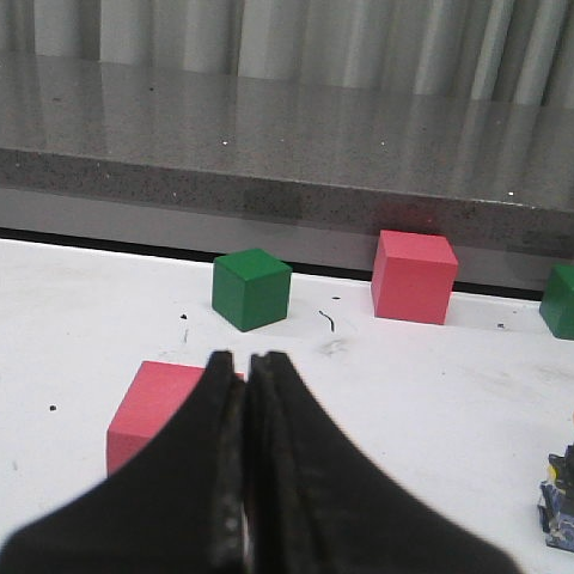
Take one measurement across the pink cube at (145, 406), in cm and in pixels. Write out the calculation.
Real span ≈ 6.4 cm
Edge pixels: (105, 468), (175, 363)
Span in the image = √((175 − 105)² + (468 − 363)²) = 126 px
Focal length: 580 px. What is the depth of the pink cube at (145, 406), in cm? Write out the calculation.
Depth = focal length × real span / span in the image = 580 × 6.4 / 126 = 29.5 cm
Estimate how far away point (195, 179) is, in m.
0.565
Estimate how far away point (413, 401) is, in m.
0.419
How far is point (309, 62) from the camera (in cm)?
115.4
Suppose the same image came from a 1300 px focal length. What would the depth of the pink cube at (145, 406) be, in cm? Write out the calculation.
Depth = focal length × real span / span in the image = 1300 × 6.4 / 126 = 66.0 cm
